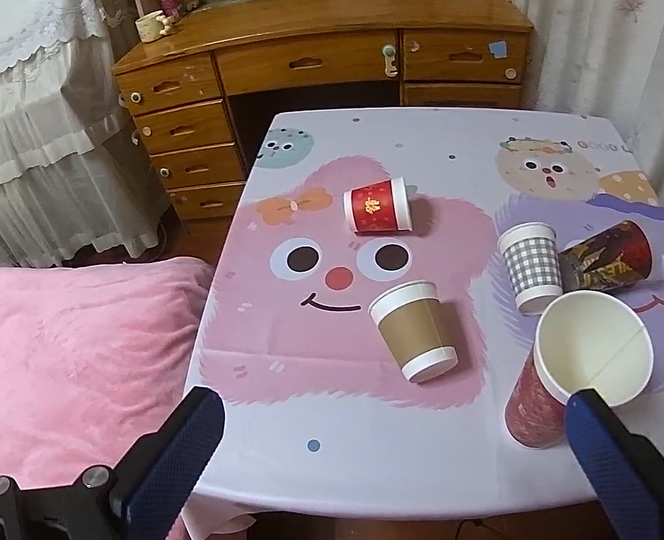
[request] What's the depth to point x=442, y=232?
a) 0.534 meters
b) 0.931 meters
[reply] a) 0.534 meters
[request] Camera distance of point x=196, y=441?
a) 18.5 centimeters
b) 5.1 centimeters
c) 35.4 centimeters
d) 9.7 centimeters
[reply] d) 9.7 centimeters
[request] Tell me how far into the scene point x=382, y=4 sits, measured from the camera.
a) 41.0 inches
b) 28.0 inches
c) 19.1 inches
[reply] a) 41.0 inches
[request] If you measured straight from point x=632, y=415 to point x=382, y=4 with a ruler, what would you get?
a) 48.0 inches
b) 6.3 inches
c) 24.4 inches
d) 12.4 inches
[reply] a) 48.0 inches
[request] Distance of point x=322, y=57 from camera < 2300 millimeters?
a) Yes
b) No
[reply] a) Yes
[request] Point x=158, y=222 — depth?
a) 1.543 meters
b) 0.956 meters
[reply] a) 1.543 meters
